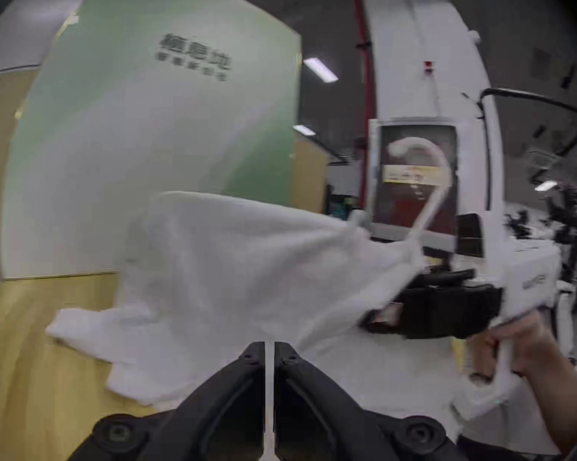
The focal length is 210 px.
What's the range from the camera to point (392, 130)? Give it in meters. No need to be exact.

The z-distance from the camera to point (392, 130) is 1.29 meters.

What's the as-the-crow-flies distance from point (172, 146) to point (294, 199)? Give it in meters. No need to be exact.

Point (294, 199) lies at a distance from point (172, 146) of about 0.65 meters.

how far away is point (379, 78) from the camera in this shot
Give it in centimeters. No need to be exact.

Point (379, 78) is at a depth of 151 centimeters.

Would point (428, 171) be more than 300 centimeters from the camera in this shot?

No.

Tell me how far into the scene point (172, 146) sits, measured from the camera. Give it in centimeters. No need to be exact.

The camera is separated from point (172, 146) by 60 centimeters.

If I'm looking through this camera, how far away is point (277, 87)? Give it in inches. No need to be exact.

Along the camera's viewing axis, point (277, 87) is 36 inches out.

